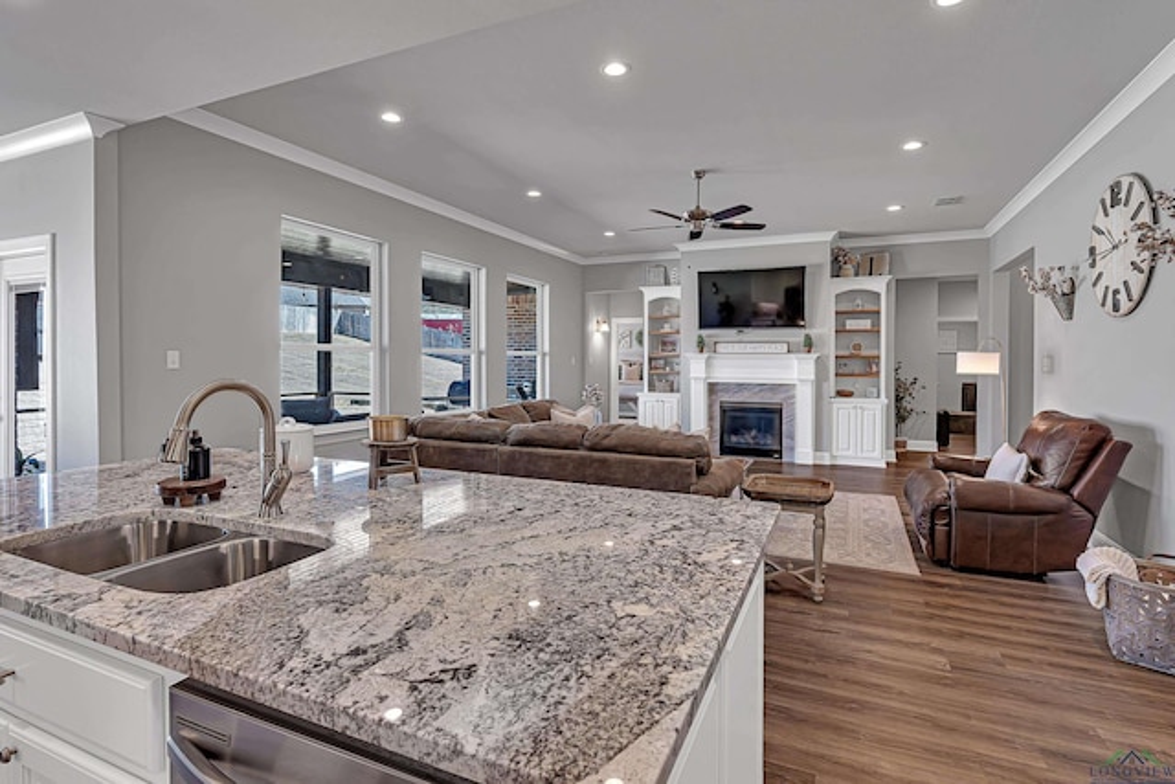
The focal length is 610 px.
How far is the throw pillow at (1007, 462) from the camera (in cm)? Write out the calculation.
Endpoints: (985, 470), (1030, 469)
Actual size ≈ 29.2 cm
Apparent size = √((1030 - 985)² + (470 - 469)²) = 45 px
Distance from the camera = focal length · actual size / apparent size = 610 · 29.2 / 45 = 395.8 cm
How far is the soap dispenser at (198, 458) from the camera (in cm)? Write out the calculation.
Endpoints: (195, 429), (193, 481)
Actual size ≈ 14.9 cm
Apparent size = √((195 - 193)² + (481 - 429)²) = 52 px
Distance from the camera = focal length · actual size / apparent size = 610 · 14.9 / 52 = 174.8 cm
